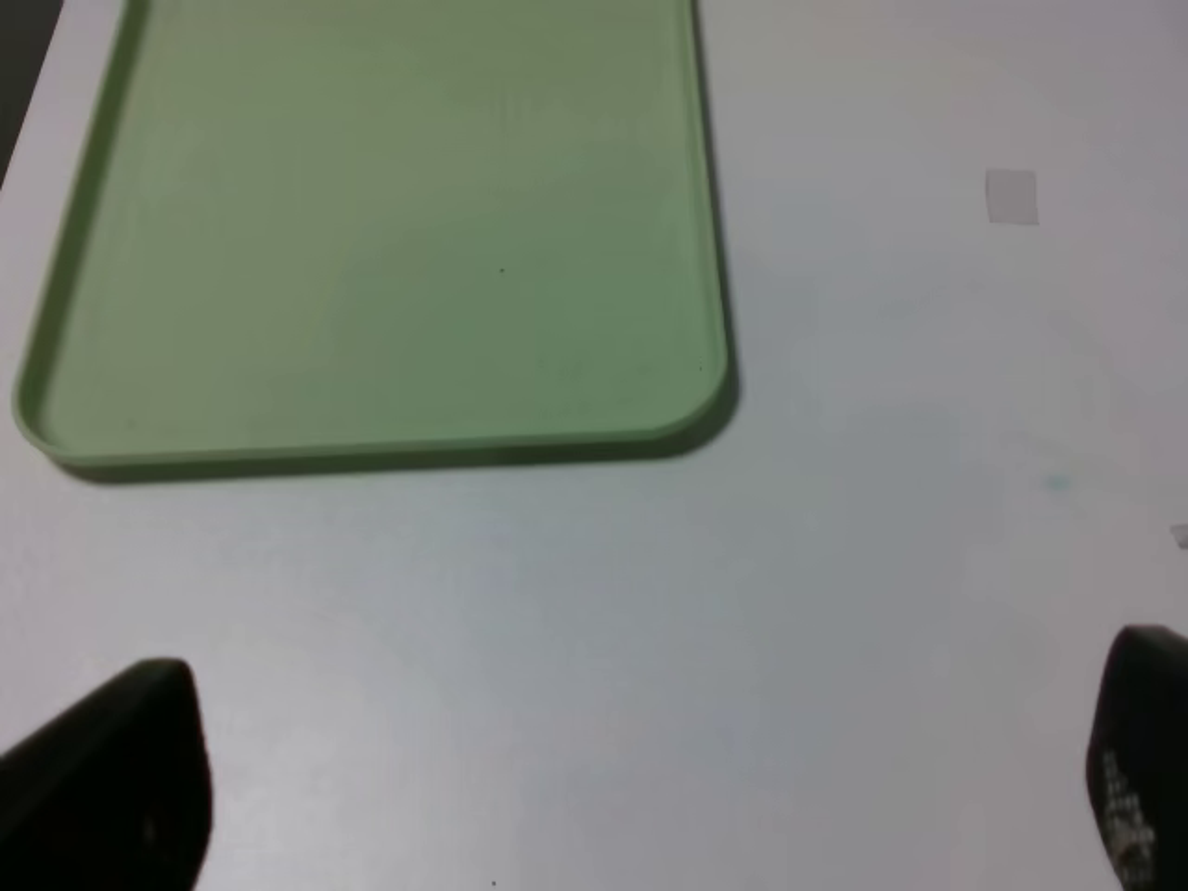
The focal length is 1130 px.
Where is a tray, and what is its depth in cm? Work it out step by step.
Position in the image: (368, 227)
Edges: (60, 236), (713, 228)
Apparent size = sqrt((713 - 60)^2 + (236 - 228)^2) = 653 px
Real size: about 27.6 cm
Distance = focal length * real size / apparent size = 1130 * 27.6 / 653 = 47.8 cm
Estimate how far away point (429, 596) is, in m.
0.39
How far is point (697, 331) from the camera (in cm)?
44.2
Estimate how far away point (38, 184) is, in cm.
51.4
